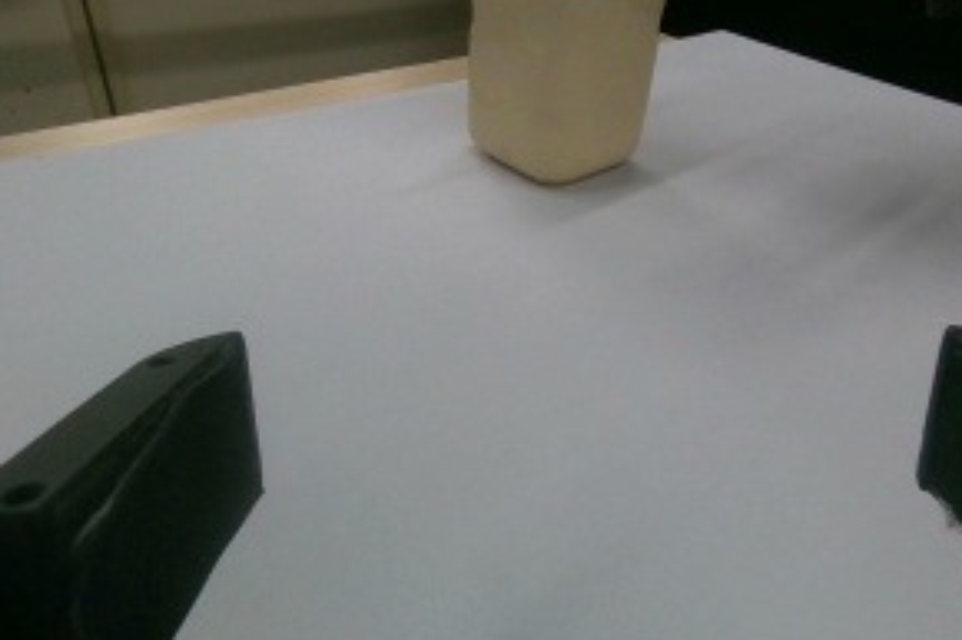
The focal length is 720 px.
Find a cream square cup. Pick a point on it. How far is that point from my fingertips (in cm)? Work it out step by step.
Where the fingertips would meet: pixel (580, 359), depth ≈ 11.4 cm
Cream square cup: pixel (562, 31), depth ≈ 34.6 cm
Forward = object depth − fingertip depth = 34.6 − 11.4 = 23.2 cm
Right of the fingertips ≈ 1.1 cm
Down from the fingertips ≈ -14.2 cm
Straight-line distance = √(forward² + right² + down²) = √(23.2² + 1.1² + (-14.2)²) = 27.2 cm
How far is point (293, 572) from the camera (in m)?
0.195
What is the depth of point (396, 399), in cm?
25.3
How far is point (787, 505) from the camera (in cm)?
22.7
